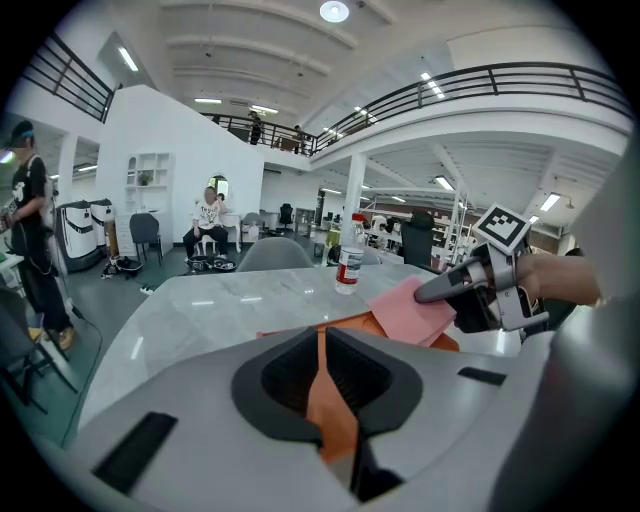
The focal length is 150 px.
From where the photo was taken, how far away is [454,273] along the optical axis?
16.2 centimetres

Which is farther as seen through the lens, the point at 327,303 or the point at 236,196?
the point at 236,196

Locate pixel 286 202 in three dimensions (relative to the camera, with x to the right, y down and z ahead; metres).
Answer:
(-1.181, -1.881, 5.110)

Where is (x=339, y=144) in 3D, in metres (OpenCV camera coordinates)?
(0.471, -2.689, 3.156)

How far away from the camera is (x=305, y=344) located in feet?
0.285

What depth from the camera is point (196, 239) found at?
6.442 ft

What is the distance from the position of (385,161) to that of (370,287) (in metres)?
4.014

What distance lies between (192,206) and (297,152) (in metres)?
3.617

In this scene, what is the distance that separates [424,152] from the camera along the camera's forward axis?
2310 millimetres

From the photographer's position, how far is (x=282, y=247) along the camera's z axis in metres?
0.720

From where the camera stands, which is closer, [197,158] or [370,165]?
[197,158]

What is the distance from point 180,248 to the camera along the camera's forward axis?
236.9cm

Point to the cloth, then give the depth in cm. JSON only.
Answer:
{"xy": [412, 311], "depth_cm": 20.3}

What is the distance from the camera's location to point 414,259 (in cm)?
115.4

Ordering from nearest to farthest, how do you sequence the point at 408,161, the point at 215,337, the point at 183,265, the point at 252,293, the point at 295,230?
the point at 215,337
the point at 252,293
the point at 183,265
the point at 408,161
the point at 295,230

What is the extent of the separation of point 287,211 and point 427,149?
4397mm

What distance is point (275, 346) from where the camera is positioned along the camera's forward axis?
2.96 inches

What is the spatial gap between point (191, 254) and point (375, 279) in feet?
8.691
